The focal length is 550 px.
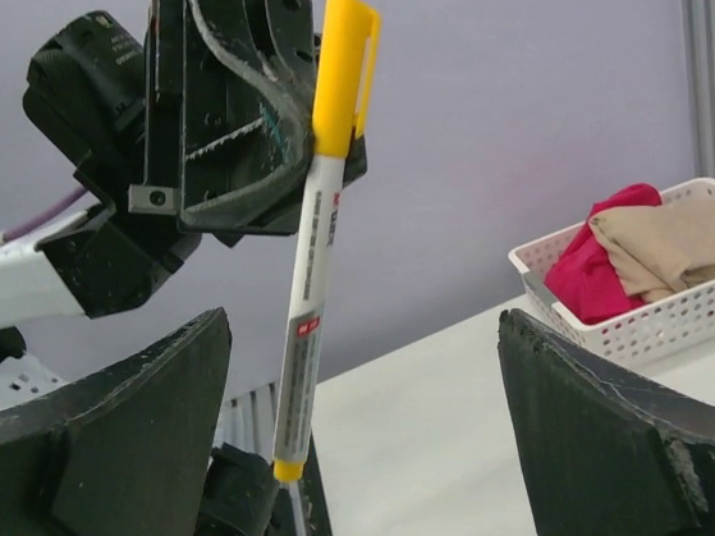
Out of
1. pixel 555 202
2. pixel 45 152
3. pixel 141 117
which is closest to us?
pixel 141 117

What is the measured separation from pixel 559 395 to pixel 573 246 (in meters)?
0.677

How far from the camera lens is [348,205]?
29.11 inches

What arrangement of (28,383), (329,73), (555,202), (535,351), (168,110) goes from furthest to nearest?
(555,202), (28,383), (168,110), (329,73), (535,351)

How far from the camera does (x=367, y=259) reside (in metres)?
0.778

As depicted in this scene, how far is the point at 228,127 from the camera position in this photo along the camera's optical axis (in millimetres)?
205

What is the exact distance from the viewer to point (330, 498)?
60.5cm

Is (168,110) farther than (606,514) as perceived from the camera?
Yes

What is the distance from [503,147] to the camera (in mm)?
753

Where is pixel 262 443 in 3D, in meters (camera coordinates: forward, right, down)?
(0.714, -0.121, 0.224)

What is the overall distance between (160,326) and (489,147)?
0.509 metres

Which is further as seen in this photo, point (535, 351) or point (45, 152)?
point (45, 152)

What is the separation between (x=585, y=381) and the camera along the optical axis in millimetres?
92

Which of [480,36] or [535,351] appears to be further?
[480,36]

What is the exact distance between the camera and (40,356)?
73.8cm

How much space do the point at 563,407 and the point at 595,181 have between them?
31.03 inches

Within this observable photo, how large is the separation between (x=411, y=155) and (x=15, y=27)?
0.471 meters

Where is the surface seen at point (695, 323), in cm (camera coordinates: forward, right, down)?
(58.3, 36.2, 5.9)

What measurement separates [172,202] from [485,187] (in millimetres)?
619

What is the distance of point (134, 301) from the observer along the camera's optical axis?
0.332 metres

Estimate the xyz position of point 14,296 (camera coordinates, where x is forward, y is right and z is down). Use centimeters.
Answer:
(36.4, -22.4, 1.8)

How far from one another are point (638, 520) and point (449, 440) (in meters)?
0.566

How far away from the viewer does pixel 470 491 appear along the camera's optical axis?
54.7 centimetres
